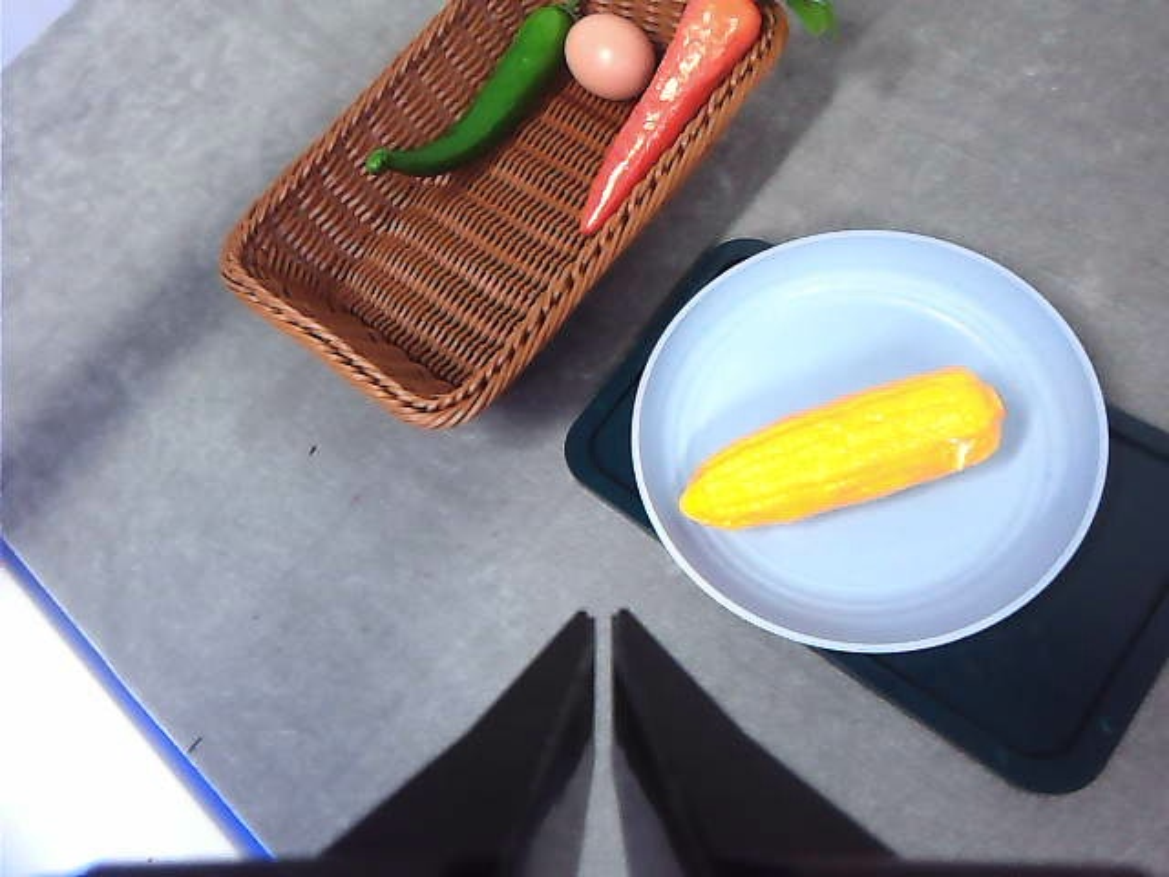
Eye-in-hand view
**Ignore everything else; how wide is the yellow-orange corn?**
1.7 in

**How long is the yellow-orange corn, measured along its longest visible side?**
5.4 in

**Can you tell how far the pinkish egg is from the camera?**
18.0 in

